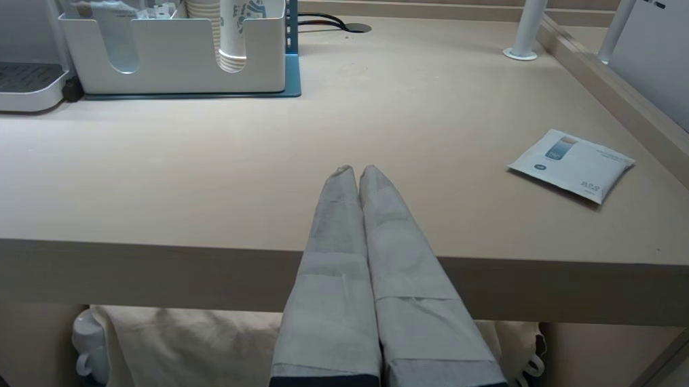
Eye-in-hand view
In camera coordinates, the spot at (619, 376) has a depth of 58.6 cm.
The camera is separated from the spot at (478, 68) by 74.3 cm.
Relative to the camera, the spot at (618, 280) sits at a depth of 41.7 cm.
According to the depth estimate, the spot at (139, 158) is 48.4 cm from the camera.
